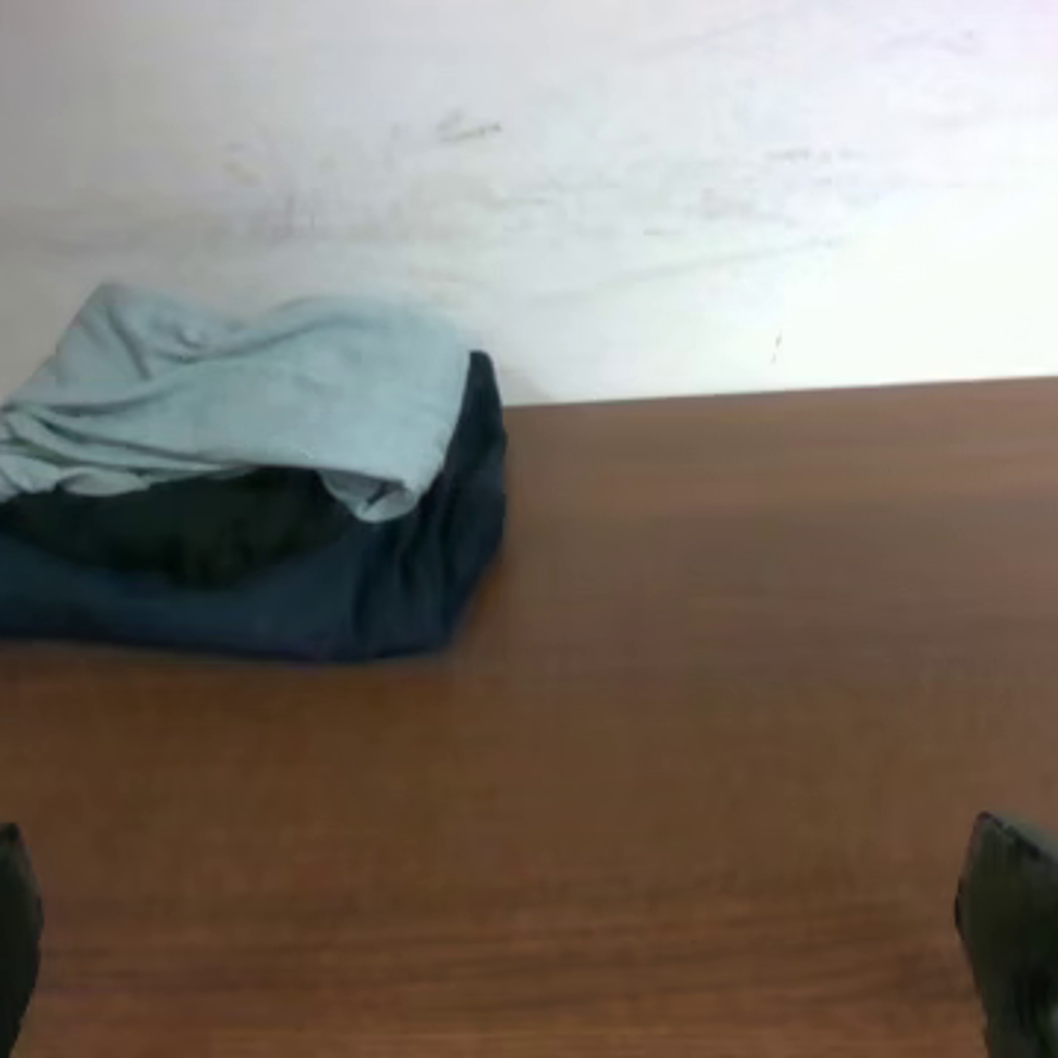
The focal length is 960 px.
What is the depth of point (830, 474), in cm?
51.3
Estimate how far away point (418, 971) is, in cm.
27.5
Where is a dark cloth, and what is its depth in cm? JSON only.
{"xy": [198, 530], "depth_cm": 40.8}
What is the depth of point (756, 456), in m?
0.536
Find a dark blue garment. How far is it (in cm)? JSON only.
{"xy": [362, 601], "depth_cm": 39.6}
